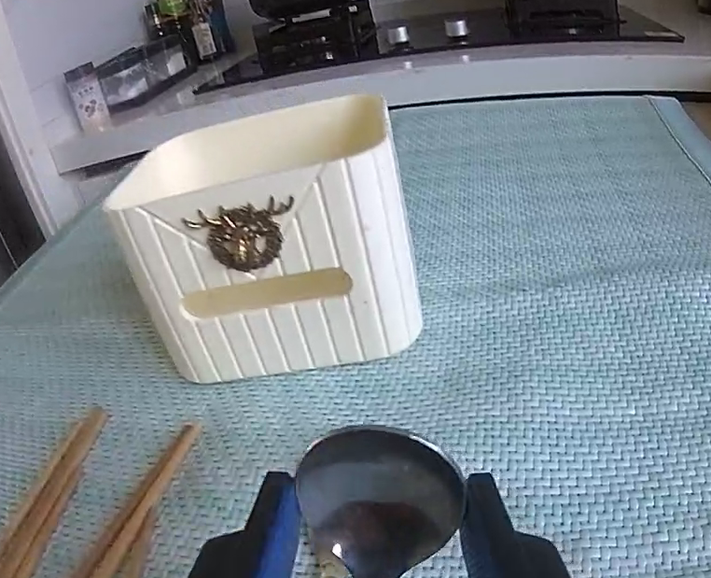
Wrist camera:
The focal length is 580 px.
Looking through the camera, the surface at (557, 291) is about 34.8 cm away.
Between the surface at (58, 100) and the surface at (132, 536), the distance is 88.3 cm.
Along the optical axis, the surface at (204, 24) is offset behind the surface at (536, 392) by 87.9 cm.
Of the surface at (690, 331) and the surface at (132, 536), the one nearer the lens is the surface at (132, 536).
